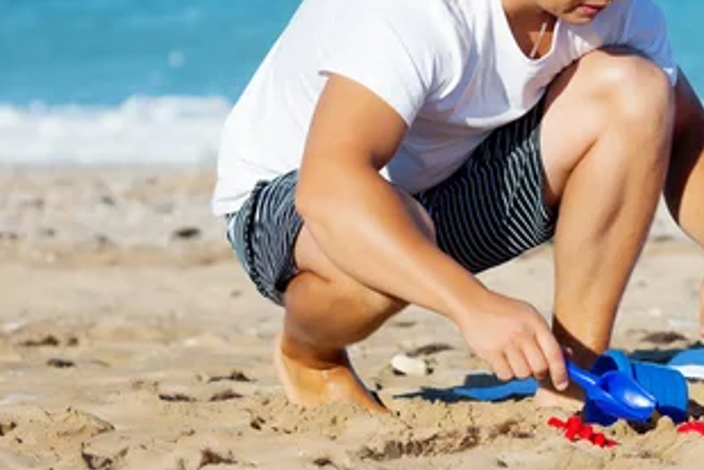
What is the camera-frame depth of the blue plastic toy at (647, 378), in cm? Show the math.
Opposite edges: (585, 400), (689, 400)
Actual size parallel to the image plane ~ 22.0 cm
Size in the image = 689 - 585 = 104 px
Focal length ~ 3470 px
Depth = focal length * actual size / size in the image = 3470 * 22.0 / 104 = 734.0 cm
